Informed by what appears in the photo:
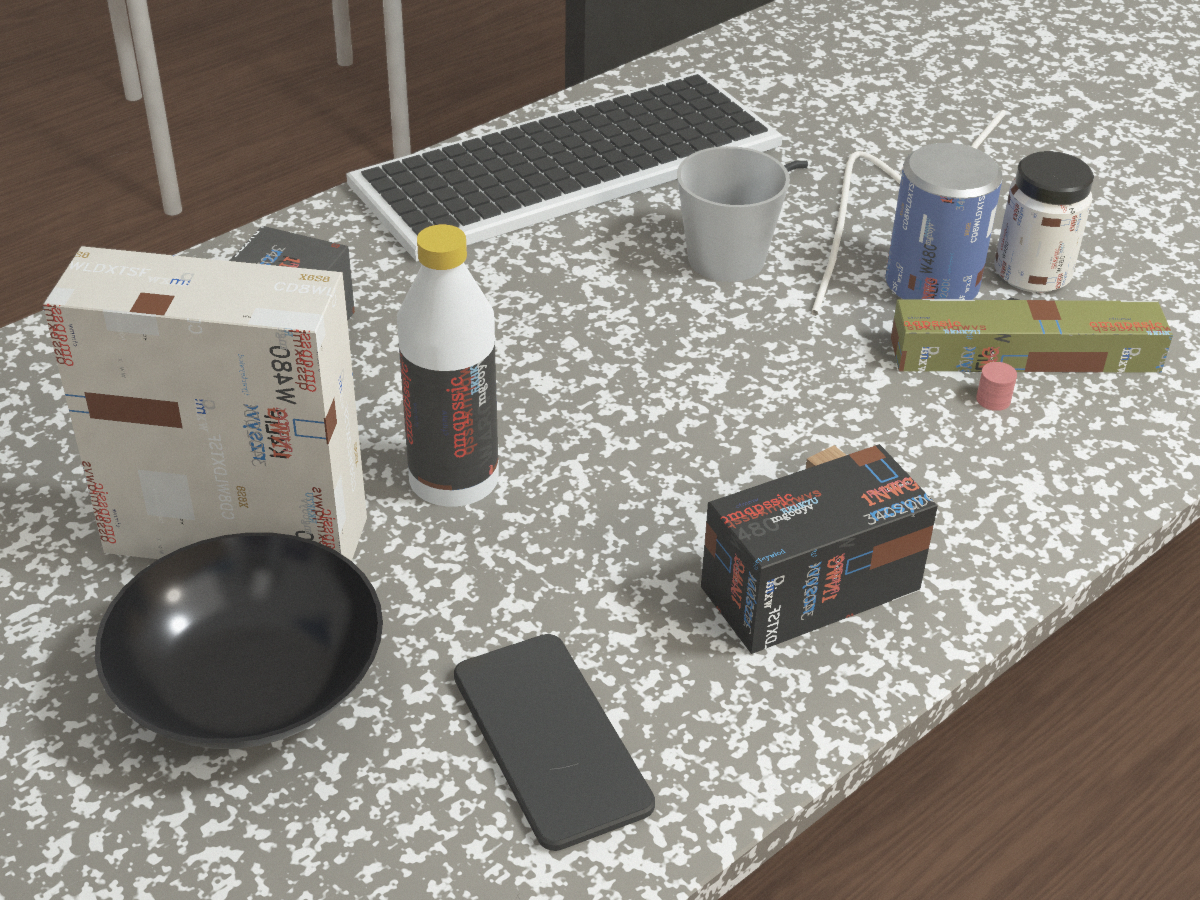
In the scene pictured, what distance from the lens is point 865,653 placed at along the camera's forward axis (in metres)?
1.042

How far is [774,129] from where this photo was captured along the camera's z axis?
1.483 meters

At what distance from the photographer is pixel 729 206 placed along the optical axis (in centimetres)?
127.3

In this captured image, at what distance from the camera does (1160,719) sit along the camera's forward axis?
1945 mm

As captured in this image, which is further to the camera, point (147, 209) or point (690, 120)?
point (147, 209)

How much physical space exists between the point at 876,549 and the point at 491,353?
0.889 feet

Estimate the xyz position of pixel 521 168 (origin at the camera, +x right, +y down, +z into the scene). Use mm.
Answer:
(-66, -237, 1422)

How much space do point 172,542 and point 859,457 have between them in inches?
17.34

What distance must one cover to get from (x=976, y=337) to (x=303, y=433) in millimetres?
512

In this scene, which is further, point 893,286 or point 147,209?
point 147,209

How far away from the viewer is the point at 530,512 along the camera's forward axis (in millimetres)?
1131

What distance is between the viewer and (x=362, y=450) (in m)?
1.175

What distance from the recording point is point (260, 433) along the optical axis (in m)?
1.004

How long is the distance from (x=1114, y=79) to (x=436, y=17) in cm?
185.6

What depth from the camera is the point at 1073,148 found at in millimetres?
1495

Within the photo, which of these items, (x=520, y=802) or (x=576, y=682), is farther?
(x=576, y=682)

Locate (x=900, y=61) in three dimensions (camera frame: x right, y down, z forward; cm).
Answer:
(28.7, -37.0, 160.8)

